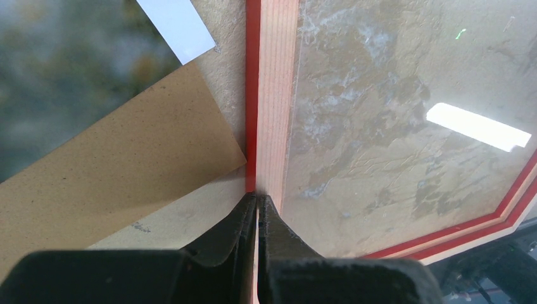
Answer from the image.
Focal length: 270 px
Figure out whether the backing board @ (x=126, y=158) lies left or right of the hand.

left

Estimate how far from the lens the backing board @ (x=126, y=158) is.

The backing board @ (x=126, y=158) sits about 128 mm away.

